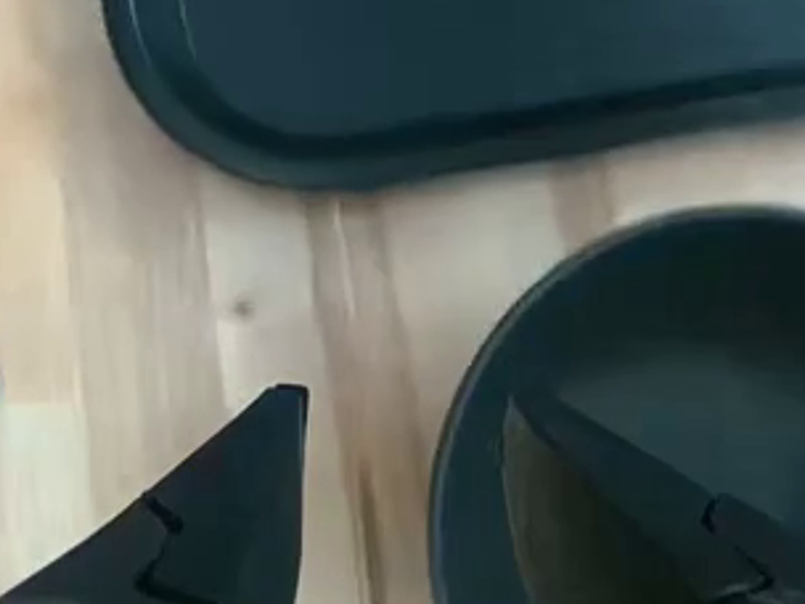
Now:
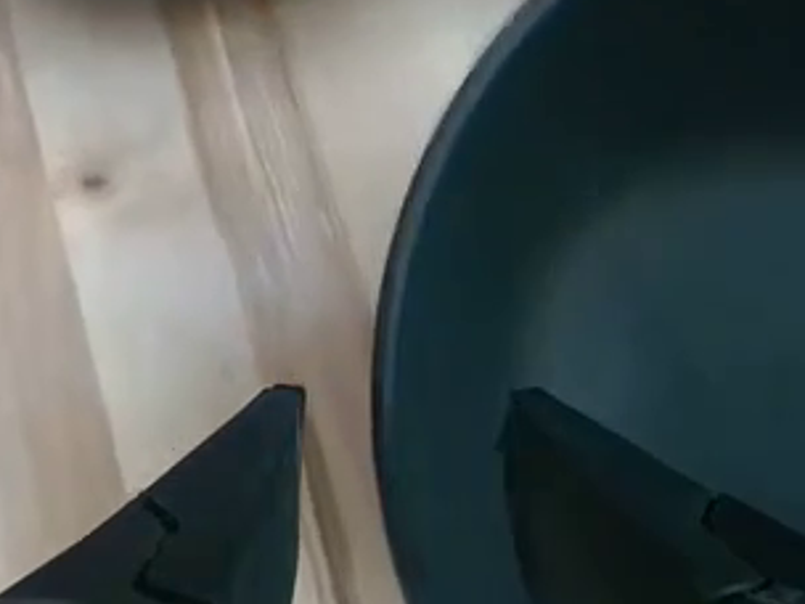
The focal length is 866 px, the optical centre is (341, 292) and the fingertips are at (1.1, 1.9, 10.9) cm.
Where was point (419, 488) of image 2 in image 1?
[452, 545]
